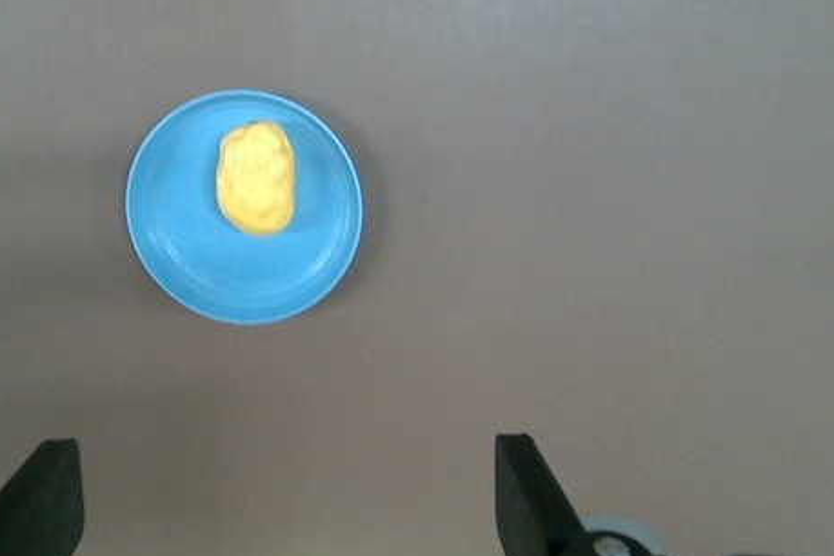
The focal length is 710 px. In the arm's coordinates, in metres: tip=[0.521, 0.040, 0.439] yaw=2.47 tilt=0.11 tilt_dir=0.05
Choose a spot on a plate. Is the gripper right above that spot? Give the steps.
Plate: at (315, 253)
Going straight down, the gripper lands at: (357, 170)
Error right in the image ~ -0.037 m
Error up in the image ~ -0.073 m
Image right, in the arm's axes = (cos(yaw), sin(yaw)) = (cos(2.47), sin(2.47)) = (-0.783, 0.622)
Image up, in the arm's axes = (-sin(yaw), cos(yaw)) = (-0.622, -0.783)
Move = error right * image right + error up * image up = -0.037 * (-0.783, 0.622) + (-0.073) * (-0.622, -0.783) = (0.074, 0.034) m
Goal = tip + move = (0.521, 0.040) + (0.074, 0.034) = (0.595, 0.074) m
Distance to move = sqrt(0.074**2 + 0.034**2) = 0.081 m
Lined up (within 0.02 m)? 0.081 >= 0.02, so no
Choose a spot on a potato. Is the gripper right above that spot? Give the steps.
Potato: at (257, 182)
Going straight down, the gripper lands at: (357, 170)
Error right in the image ~ -0.076 m
Error up in the image ~ -0.004 m
Image right, in the arm's axes = (cos(yaw), sin(yaw)) = (cos(2.47), sin(2.47)) = (-0.783, 0.622)
Image up, in the arm's axes = (-sin(yaw), cos(yaw)) = (-0.622, -0.783)
Move = error right * image right + error up * image up = -0.076 * (-0.783, 0.622) + (-0.004) * (-0.622, -0.783) = (0.062, -0.044) m
Goal = tip + move = (0.521, 0.040) + (0.062, -0.044) = (0.583, -0.004) m
Distance to move = sqrt(0.062**2 + (-0.044)**2) = 0.076 m
Lined up (within 0.02 m)? 0.076 >= 0.02, so no
